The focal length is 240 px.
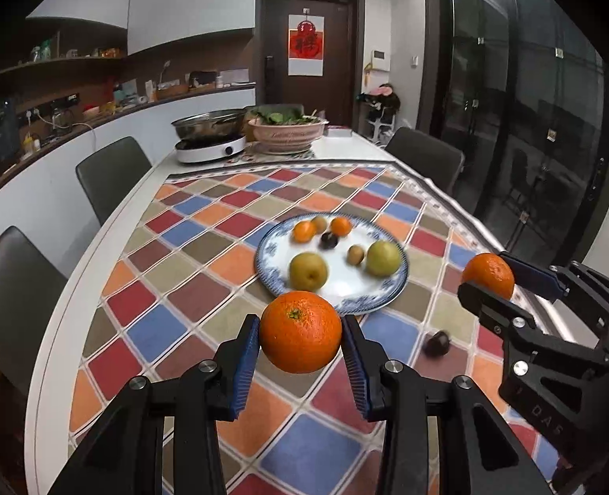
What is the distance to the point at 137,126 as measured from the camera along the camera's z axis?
1269 mm

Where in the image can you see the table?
(65, 307)

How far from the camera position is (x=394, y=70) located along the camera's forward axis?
1.687 m

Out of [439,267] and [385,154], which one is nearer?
[439,267]

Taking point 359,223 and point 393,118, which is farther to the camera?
point 393,118

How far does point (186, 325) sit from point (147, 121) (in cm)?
190.2

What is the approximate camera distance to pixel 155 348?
22.4 centimetres

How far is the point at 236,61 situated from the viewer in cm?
153.1

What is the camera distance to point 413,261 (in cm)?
35.5

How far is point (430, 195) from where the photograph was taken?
21.92 inches

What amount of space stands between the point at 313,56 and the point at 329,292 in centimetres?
235.8

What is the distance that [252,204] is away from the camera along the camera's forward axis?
18.72 inches

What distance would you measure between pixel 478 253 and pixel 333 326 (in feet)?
1.389

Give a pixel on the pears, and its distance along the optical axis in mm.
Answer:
(308,270), 277 mm

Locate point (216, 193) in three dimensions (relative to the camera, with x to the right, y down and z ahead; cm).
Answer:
(-20.0, -12.5, 52.1)

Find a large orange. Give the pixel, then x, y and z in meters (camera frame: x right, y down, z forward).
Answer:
(301, 332), at (-0.001, 0.033, 0.092)

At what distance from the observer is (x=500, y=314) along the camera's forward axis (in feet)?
0.306

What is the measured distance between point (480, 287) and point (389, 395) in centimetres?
9.0

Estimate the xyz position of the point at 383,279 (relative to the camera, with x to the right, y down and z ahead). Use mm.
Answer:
(105, 42, 309)

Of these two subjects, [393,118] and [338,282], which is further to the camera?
[393,118]
